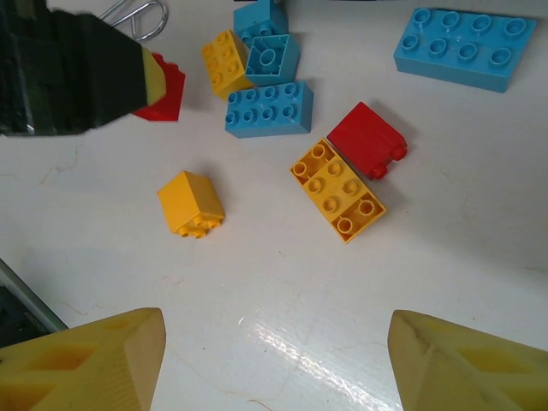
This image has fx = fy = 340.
[request] Keeping the red block @ (368, 139) fixed, does the gripper need to slide rightward to come in line with it?
[reply] yes
[request] Is the red block @ (368, 139) to the right of the small yellow block @ (190, 204) or to the left of it, in the image?
[reply] right
[request] To land on the small yellow block @ (190, 204), should the red block @ (368, 139) move up or down on screen?
[reply] down
[request] To put the small yellow block @ (190, 204) where the long yellow brick @ (336, 191) is, should it go right or left in the photo?
[reply] right
[request] Assess: does a 82 mm forward motion of the gripper leave the fingertips short of the red block @ (368, 139)?
[reply] yes
